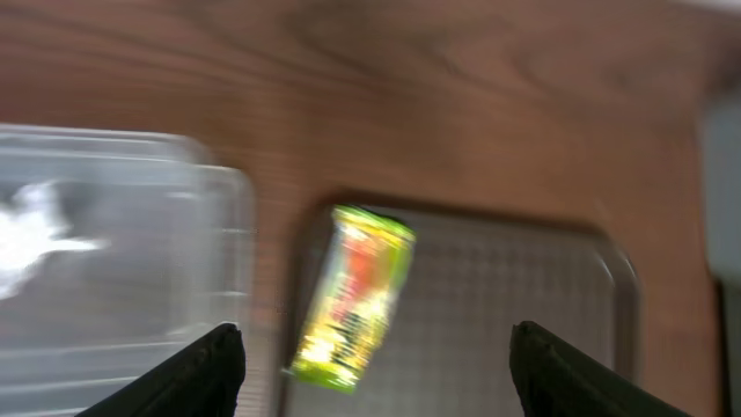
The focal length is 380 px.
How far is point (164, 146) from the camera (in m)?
0.282
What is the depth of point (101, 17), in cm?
28.6
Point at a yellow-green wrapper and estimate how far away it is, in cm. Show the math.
Location: (366, 264)
Edge pixels: (330, 387), (377, 216)
Size in pixels = sqrt((377 - 330)^2 + (387 - 216)^2) = 177 px
Physical size ≈ 13.2 cm
Depth = focal length * physical size / size in pixels = 380 * 13.2 / 177 = 28.3 cm
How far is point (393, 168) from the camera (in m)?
0.316
